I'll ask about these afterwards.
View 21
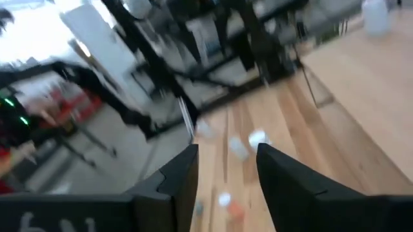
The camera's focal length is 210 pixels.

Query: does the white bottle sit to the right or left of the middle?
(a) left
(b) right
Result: b
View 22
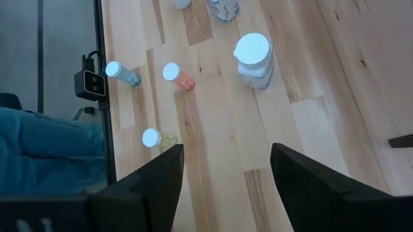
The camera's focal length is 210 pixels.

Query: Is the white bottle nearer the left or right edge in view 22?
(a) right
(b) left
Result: b
